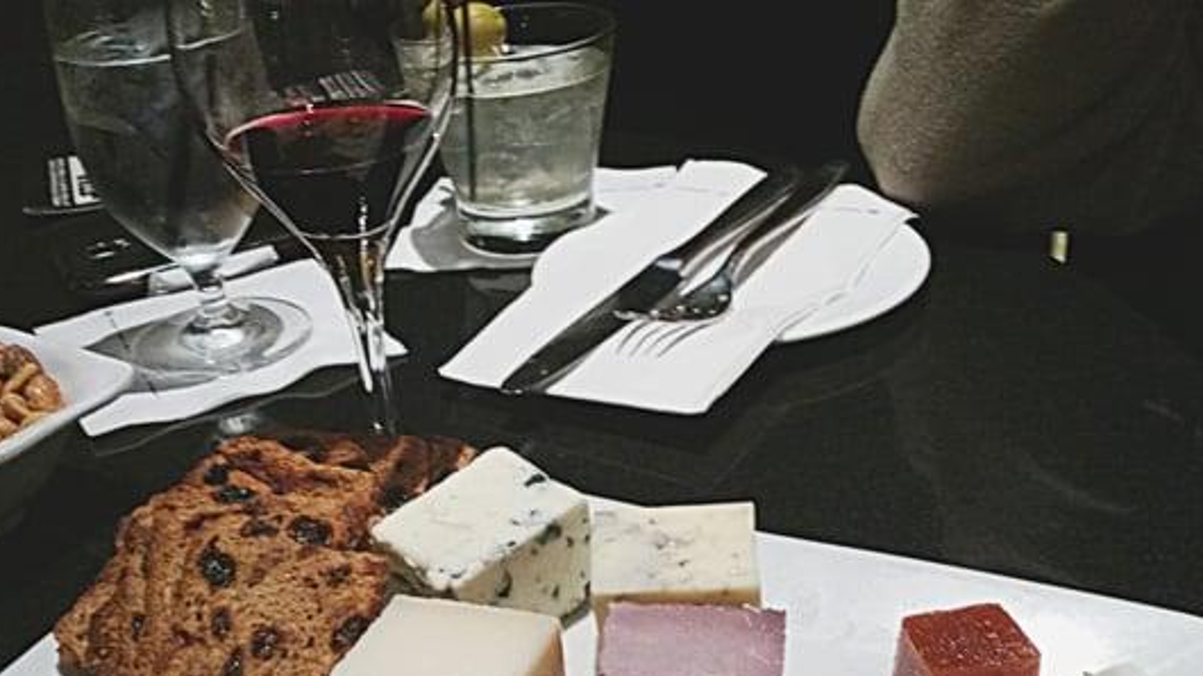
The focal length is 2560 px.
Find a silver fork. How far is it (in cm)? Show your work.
Location: (727, 275)
Edges: (627, 355), (847, 166)
Span in pixels = √((847 - 627)² + (355 - 166)²) = 290 px
True span ≈ 12.7 cm
Depth = focal length × true span / span in pixels = 2560 × 12.7 / 290 = 112.1 cm
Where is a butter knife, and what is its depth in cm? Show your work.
Location: (652, 284)
Edges: (505, 391), (800, 171)
Span in pixels = √((800 - 505)² + (391 - 171)²) = 368 px
True span ≈ 16.4 cm
Depth = focal length × true span / span in pixels = 2560 × 16.4 / 368 = 114.1 cm
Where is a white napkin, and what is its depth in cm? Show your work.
Location: (641, 243)
Edges: (441, 370), (909, 216)
Span in pixels = √((909 - 441)² + (370 - 216)²) = 493 px
True span ≈ 22.1 cm
Depth = focal length × true span / span in pixels = 2560 × 22.1 / 493 = 114.8 cm
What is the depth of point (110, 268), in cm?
126.3
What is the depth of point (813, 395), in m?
1.07
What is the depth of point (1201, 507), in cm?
96.8
